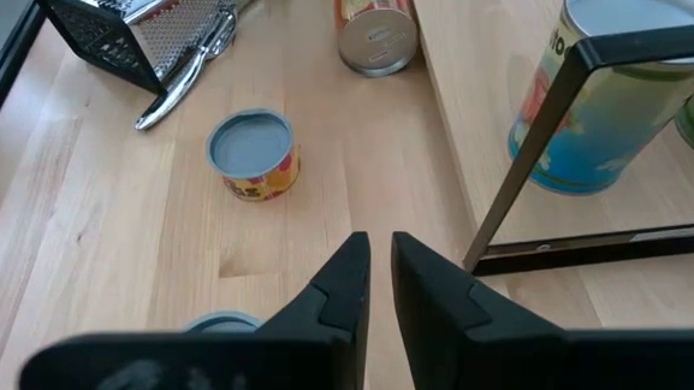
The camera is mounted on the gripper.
Length of the straight line joining the spot at pixel (314,0) and the spot at pixel (351,214)?
Options: 67 cm | 27 cm | 17 cm | 42 cm
-> 27 cm
How far away from the viewer does the spot at pixel (469,134) sit?
Options: 13 cm | 7 cm | 26 cm | 3 cm
-> 26 cm
how far apart the spot at pixel (469,134) and the spot at pixel (76,65)
Options: 40 cm | 25 cm
-> 40 cm
Which is closer to the camera if you compare the spot at pixel (76,65) and the spot at pixel (351,214)?
Options: the spot at pixel (351,214) | the spot at pixel (76,65)
-> the spot at pixel (351,214)
